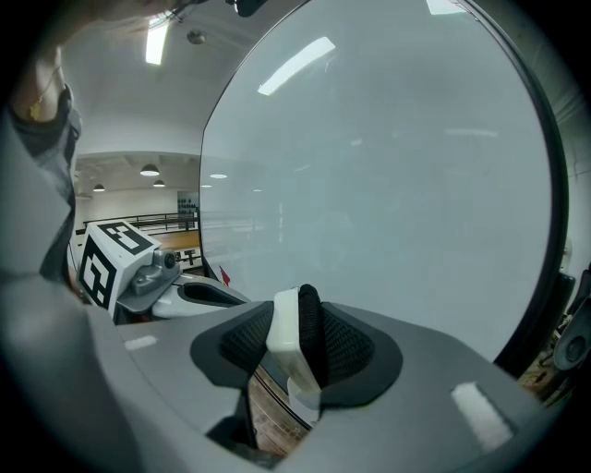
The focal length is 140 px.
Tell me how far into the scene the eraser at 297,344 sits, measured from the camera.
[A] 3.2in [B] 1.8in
A
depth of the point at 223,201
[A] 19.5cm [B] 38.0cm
B
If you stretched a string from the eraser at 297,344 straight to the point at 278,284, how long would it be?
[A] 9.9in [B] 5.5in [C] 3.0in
B
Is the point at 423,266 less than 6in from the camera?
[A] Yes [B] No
A
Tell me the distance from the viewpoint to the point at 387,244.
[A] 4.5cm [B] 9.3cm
B
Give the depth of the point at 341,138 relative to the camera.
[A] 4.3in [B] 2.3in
A
